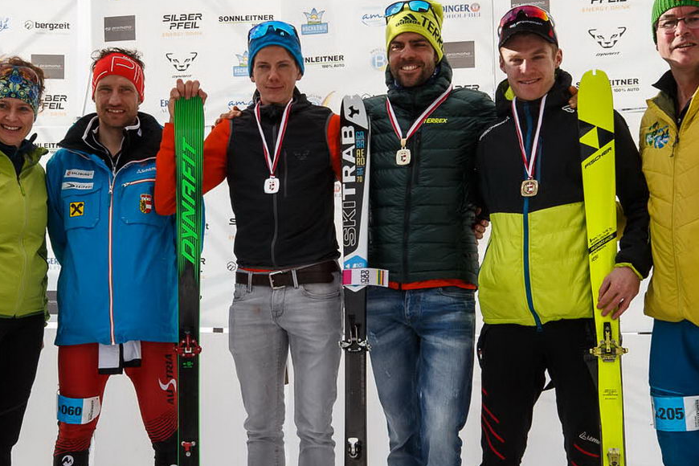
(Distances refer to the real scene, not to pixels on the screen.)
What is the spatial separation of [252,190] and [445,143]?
0.75m

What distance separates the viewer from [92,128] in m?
3.33

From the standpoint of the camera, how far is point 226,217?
4.94 m

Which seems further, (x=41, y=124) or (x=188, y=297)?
(x=41, y=124)

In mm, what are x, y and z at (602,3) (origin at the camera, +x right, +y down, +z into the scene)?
(1339, -1232, 5036)

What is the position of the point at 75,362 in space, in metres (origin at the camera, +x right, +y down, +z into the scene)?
(-1.11, 0.52, 3.21)

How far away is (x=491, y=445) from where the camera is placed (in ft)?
10.1

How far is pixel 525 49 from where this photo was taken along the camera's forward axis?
10.4 feet

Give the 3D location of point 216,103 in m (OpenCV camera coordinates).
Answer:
(-0.80, -0.77, 4.98)

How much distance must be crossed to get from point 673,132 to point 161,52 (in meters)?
3.01

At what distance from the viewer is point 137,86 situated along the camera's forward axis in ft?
11.1

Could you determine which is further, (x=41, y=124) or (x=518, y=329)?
(x=41, y=124)

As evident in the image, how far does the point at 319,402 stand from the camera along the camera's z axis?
320 cm

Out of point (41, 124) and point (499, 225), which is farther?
point (41, 124)

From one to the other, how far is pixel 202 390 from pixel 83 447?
4.39ft

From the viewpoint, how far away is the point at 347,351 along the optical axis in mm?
2997

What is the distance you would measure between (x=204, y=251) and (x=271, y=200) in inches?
74.8

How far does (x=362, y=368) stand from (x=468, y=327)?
45 centimetres

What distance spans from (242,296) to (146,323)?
0.40 metres

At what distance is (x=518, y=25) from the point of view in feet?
10.3

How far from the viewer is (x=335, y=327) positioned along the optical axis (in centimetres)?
325
